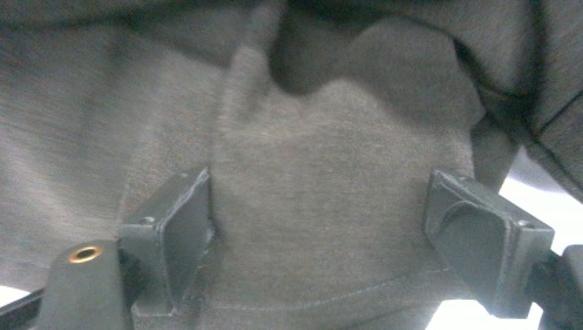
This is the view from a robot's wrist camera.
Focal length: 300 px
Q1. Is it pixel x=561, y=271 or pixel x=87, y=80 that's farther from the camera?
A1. pixel x=87, y=80

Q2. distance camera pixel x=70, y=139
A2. 10.8 centimetres

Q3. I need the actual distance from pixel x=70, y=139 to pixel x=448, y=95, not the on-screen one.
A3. 13.5 centimetres

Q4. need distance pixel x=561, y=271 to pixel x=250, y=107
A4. 9.0 centimetres

